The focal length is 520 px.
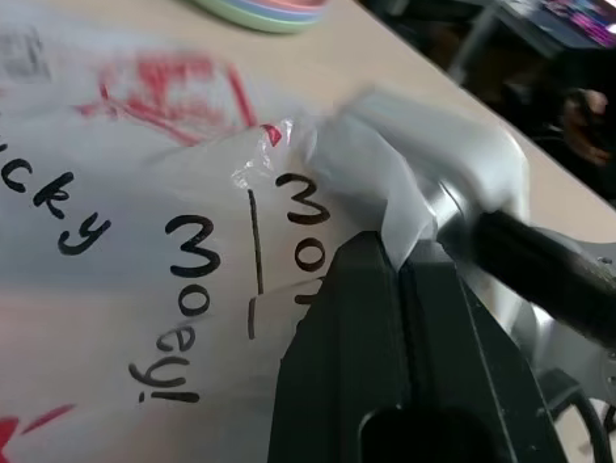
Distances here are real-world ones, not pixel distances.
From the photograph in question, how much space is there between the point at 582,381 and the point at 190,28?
432 mm

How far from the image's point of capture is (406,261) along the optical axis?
0.258 ft

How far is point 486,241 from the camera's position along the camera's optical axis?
11.0 centimetres

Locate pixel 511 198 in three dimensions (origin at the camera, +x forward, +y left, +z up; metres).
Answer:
(0.106, -0.042, 0.007)

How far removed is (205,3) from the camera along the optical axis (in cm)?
50.5

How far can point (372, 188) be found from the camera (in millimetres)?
97

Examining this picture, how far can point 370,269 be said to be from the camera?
7.6 cm

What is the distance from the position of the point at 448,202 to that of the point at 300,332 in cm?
4.5

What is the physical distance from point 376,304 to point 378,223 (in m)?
0.03

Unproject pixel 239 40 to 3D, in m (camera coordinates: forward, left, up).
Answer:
(0.505, 0.067, 0.188)

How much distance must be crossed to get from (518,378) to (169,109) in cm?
28.7

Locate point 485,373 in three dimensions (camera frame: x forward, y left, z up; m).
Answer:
(0.060, -0.021, -0.017)

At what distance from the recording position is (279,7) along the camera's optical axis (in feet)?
1.64

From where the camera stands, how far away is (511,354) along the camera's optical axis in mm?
64

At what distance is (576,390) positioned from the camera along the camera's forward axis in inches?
8.36

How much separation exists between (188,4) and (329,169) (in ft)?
1.56

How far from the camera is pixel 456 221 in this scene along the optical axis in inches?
3.98

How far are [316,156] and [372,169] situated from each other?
1.3 centimetres
